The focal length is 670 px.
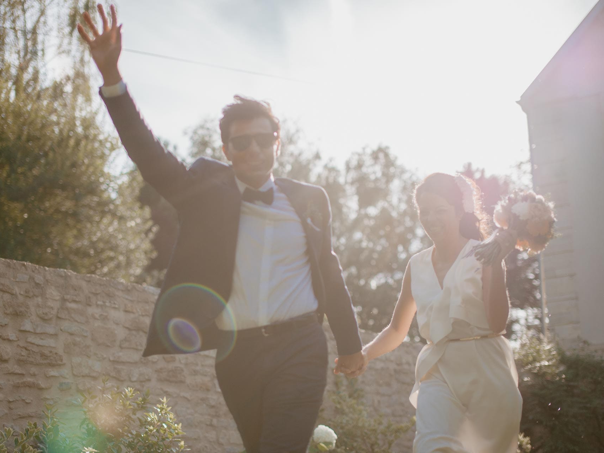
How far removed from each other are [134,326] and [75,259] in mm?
7455

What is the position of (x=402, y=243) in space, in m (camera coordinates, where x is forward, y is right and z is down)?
(30.83, 4.63, 0.77)

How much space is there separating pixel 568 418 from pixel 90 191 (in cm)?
976

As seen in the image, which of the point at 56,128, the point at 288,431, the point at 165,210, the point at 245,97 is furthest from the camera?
the point at 165,210

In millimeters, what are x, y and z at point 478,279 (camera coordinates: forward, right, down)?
(3466, 907, 271)

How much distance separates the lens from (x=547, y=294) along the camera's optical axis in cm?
977

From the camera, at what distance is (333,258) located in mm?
3429

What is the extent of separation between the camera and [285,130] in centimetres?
2991

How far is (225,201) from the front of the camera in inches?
122

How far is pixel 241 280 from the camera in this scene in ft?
10.1

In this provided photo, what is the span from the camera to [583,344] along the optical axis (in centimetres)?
893

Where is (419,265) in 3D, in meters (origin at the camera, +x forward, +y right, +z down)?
(3.96, 0.69, 0.23)

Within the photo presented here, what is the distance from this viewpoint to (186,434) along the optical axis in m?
6.57

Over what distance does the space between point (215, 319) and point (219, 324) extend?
31 millimetres

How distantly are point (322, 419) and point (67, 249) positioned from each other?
7.23m

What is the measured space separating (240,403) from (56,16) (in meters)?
13.6

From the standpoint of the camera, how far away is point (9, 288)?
5.46 metres

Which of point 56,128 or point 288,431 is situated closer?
point 288,431

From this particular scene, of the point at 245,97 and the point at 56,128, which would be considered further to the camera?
the point at 56,128

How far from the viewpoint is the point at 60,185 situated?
12.8m

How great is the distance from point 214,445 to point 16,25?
34.9 feet

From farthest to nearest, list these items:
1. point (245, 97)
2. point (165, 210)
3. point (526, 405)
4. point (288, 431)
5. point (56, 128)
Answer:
point (165, 210)
point (56, 128)
point (526, 405)
point (245, 97)
point (288, 431)

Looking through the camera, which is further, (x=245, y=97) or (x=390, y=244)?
(x=390, y=244)
